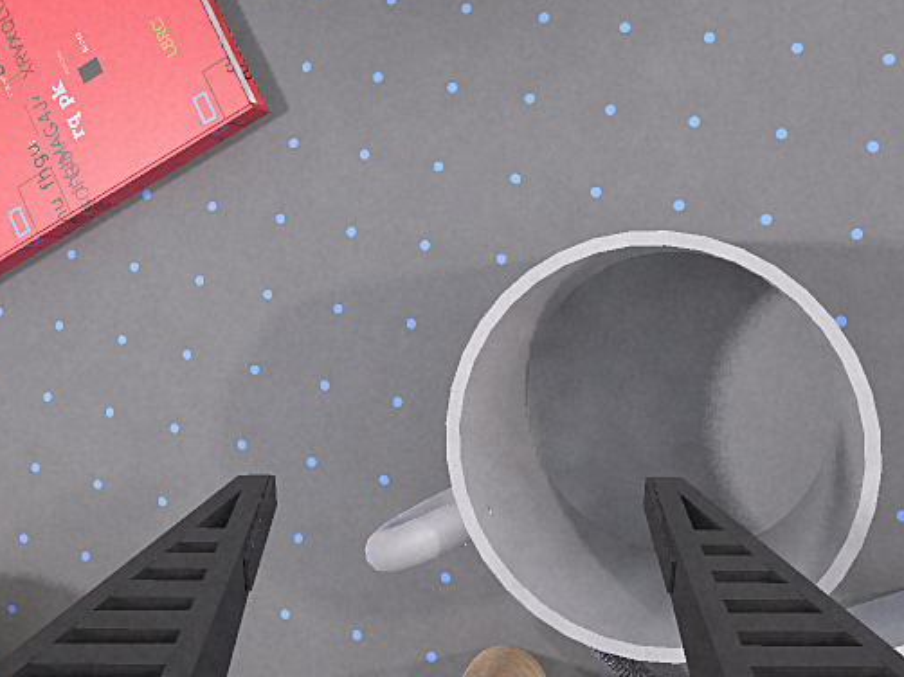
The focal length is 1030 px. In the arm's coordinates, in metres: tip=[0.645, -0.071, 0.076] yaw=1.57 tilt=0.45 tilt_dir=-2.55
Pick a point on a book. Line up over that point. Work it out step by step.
Book: pixel (42, 45)
Going straight down, the gripper lands at: (589, 389)
Offset right in the picture ~ -0.172 m
Offset up in the picture ~ 0.104 m
Picture right, in the arm's axes = (cos(yaw), sin(yaw)) = (cos(1.57), sin(1.57)) = (0.001, 1.000)
Picture up, in the arm's axes = (-sin(yaw), cos(yaw)) = (-1.000, 0.001)
Move = offset right * picture right + offset up * picture up = -0.172 * (0.001, 1.000) + 0.104 * (-1.000, 0.001) = (-0.104, -0.172) m
New position = tip + move = (0.645, -0.071) + (-0.104, -0.172) = (0.541, -0.243) m
Length of the move = sqrt((-0.104)**2 + (-0.172)**2) = 0.201 m
Lined up to begin with (within 0.02 m)? 0.201 >= 0.02, so no
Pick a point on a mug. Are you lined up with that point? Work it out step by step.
Mug: pixel (638, 411)
Going straight down, the gripper lands at: (589, 389)
Offset right in the picture ~ 0.014 m
Offset up in the picture ~ -0.005 m
Picture right, in the arm's axes = (cos(yaw), sin(yaw)) = (cos(1.57), sin(1.57)) = (0.001, 1.000)
Picture up, in the arm's axes = (-sin(yaw), cos(yaw)) = (-1.000, 0.001)
Move = offset right * picture right + offset up * picture up = 0.014 * (0.001, 1.000) + (-0.005) * (-1.000, 0.001) = (0.005, 0.014) m
New position = tip + move = (0.645, -0.071) + (0.005, 0.014) = (0.650, -0.057) m
Length of the move = sqrt(0.005**2 + 0.014**2) = 0.015 m
Lined up (within 0.02 m)? 0.015 < 0.02, so yes
